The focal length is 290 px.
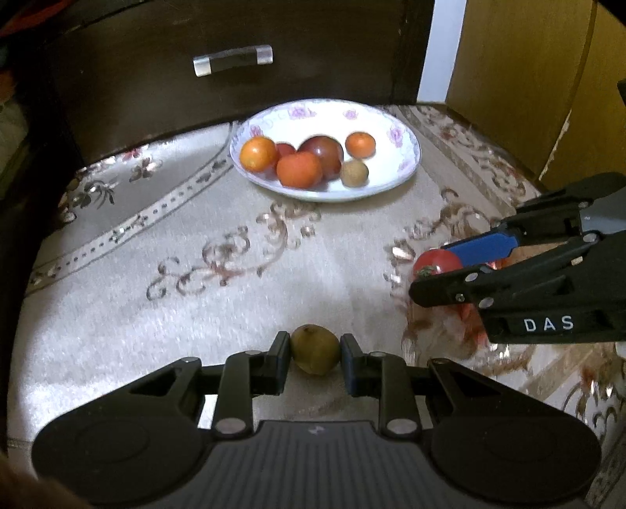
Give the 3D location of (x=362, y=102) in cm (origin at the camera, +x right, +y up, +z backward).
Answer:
(6.6, 23.9, -35.7)

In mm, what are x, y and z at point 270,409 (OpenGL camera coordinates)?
(-24, -75, -147)

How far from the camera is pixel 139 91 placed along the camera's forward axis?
24.1 centimetres

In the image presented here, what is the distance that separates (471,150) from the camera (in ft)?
1.01

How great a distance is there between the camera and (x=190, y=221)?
22.9 cm

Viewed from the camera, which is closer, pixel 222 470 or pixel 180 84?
pixel 222 470

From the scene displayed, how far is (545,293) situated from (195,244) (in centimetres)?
22.8

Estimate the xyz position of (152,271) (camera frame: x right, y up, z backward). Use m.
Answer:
(-0.124, 0.001, -0.198)

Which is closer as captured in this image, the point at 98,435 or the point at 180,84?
the point at 98,435

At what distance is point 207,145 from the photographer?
11.59 inches

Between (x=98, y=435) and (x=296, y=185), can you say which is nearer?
(x=98, y=435)

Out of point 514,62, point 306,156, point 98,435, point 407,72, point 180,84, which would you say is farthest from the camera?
point 514,62

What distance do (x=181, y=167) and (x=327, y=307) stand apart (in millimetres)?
220

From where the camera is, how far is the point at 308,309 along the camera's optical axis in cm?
18.5

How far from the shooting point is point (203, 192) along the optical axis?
0.25 m

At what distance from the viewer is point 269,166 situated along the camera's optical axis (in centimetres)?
22.2

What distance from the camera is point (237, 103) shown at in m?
0.31

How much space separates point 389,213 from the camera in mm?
237

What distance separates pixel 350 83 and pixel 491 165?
21.0 cm

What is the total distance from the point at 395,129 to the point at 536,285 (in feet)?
0.77

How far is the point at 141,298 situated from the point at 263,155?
143 millimetres

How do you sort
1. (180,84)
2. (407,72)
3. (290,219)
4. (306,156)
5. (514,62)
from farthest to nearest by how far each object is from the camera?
(514,62), (407,72), (180,84), (290,219), (306,156)

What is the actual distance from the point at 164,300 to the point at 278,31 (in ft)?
1.00
